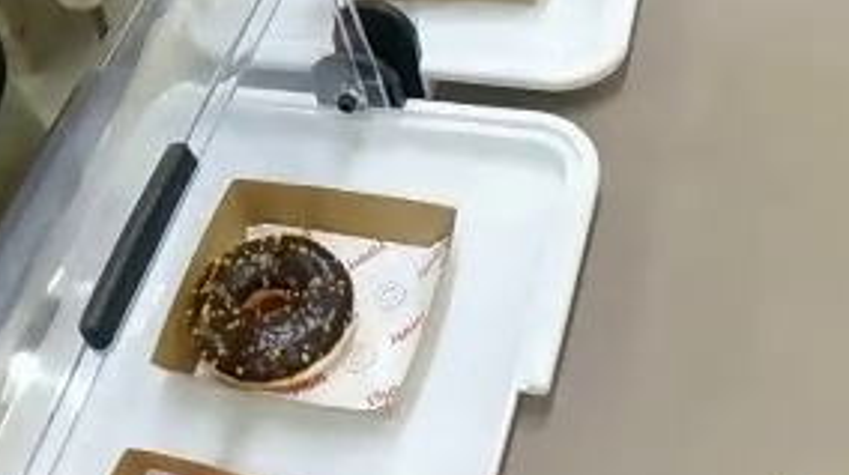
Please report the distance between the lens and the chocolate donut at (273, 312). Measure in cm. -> 58.5 centimetres
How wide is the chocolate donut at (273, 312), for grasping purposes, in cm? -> 9.1 centimetres
